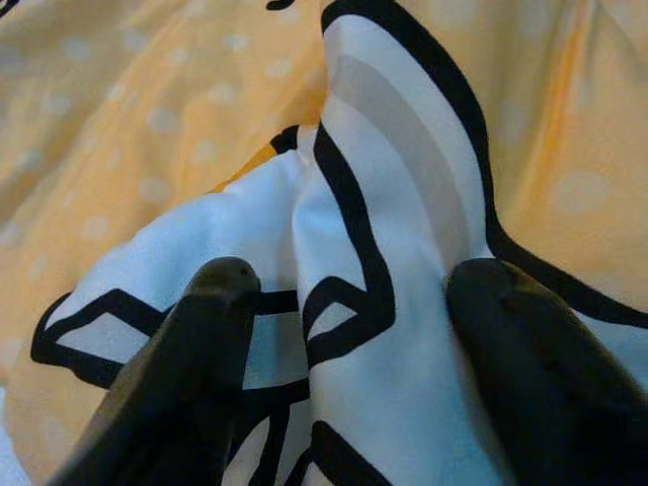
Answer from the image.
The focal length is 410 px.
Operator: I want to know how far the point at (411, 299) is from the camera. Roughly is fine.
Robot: 9 centimeters
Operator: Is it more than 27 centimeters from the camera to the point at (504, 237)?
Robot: No
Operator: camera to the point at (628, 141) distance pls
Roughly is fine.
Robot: 11 centimeters
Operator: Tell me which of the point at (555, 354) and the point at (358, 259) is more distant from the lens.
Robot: The point at (358, 259)
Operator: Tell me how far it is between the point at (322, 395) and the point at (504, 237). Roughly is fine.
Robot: 7 centimeters
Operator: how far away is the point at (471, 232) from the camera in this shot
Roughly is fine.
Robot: 10 centimeters
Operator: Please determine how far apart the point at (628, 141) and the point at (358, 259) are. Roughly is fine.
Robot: 8 centimeters
